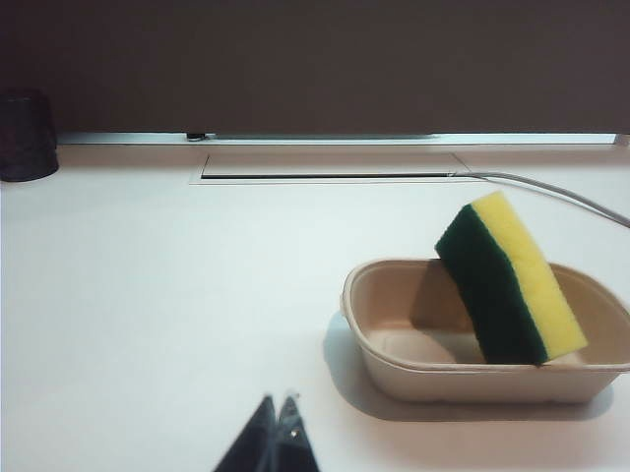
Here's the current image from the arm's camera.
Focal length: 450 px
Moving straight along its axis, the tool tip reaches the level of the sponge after 0.14m.
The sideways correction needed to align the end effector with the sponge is 0.12m to the right.
